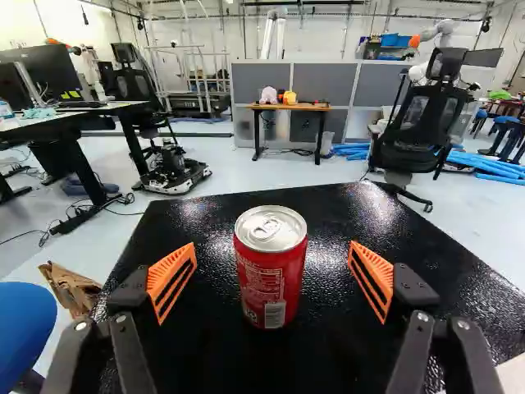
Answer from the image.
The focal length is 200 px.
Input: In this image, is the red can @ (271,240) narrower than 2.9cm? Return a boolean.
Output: False
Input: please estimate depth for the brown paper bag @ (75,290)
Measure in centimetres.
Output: 76.3cm.
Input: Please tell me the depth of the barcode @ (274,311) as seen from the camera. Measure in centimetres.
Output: 16.5cm.
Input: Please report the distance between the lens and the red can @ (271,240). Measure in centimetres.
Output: 13.7cm.
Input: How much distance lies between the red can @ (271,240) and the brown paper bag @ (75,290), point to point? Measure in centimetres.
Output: 104.7cm.
